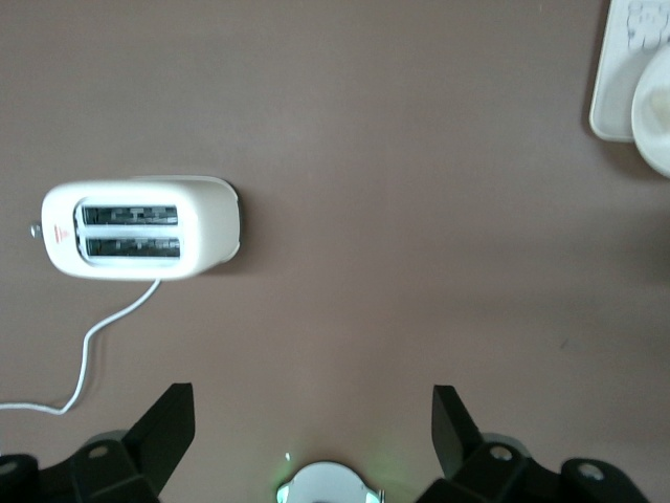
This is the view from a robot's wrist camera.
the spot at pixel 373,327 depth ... 68.3 cm.
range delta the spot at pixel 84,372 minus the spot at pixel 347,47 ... 13.5 cm.
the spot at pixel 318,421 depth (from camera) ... 72.4 cm.
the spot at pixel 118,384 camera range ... 74.3 cm.
